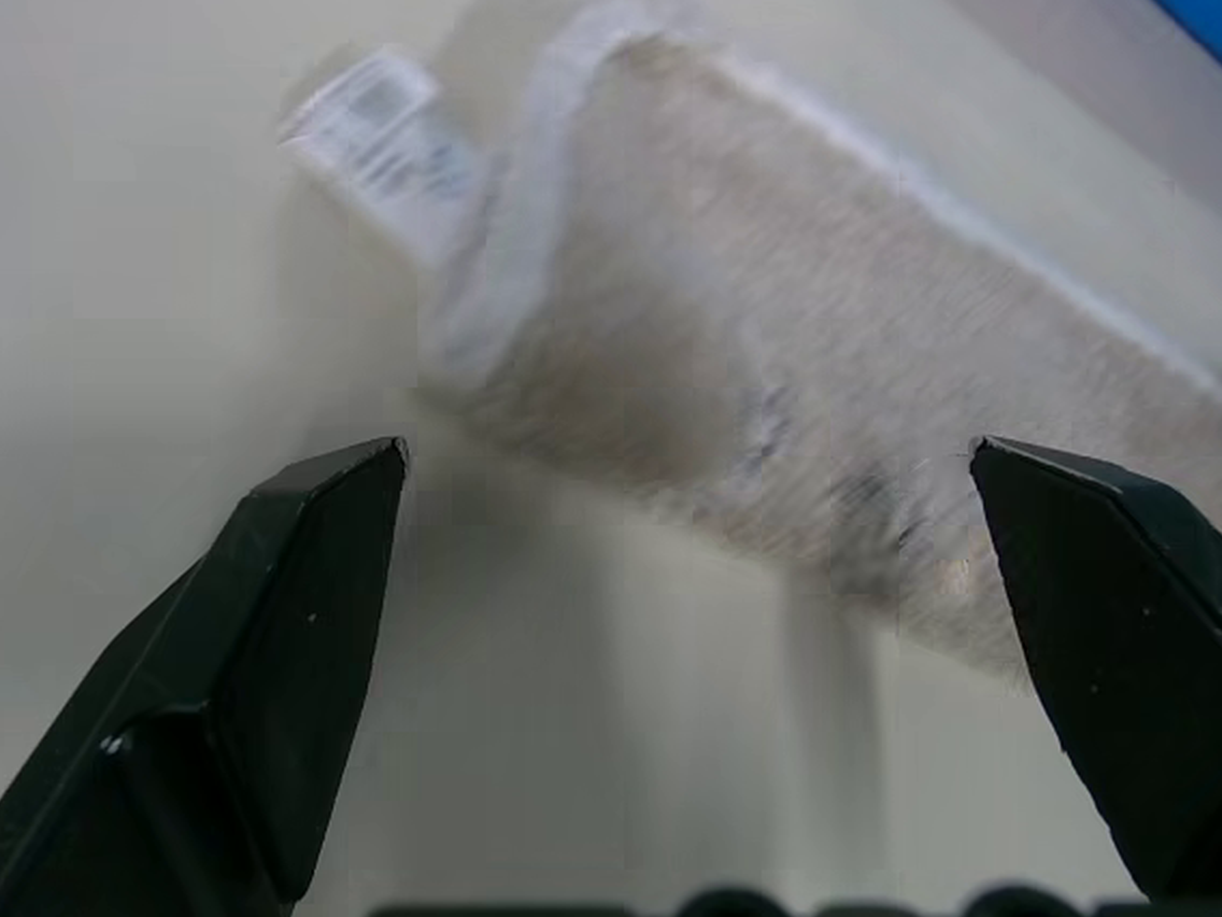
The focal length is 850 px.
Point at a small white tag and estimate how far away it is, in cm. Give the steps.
Position in the image: (377, 115)
Edge pixels: (325, 82), (463, 211)
Apparent size = sqrt((463 - 325)**2 + (211 - 82)**2) = 189 px
Physical size ~ 3.0 cm
Distance = focal length * physical size / apparent size = 850 * 3.0 / 189 = 13.5 cm
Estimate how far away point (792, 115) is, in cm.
17.7
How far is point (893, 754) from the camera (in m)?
0.135
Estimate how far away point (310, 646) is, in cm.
7.2
